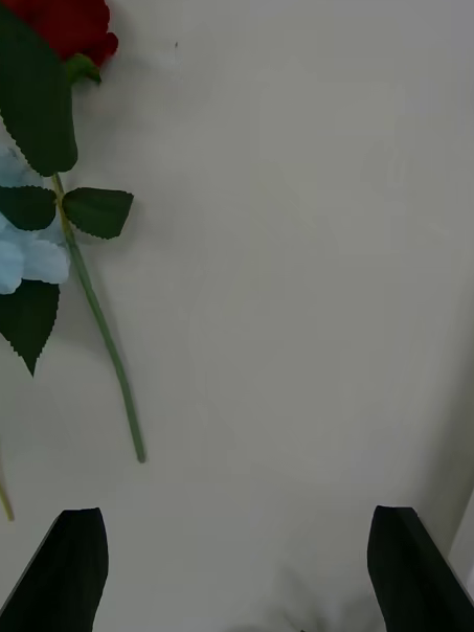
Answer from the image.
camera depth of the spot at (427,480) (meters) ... 0.273
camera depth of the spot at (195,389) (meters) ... 0.275
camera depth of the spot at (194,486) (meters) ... 0.292
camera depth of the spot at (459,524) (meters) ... 0.274
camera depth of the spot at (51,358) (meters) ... 0.281
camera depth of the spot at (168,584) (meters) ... 0.315
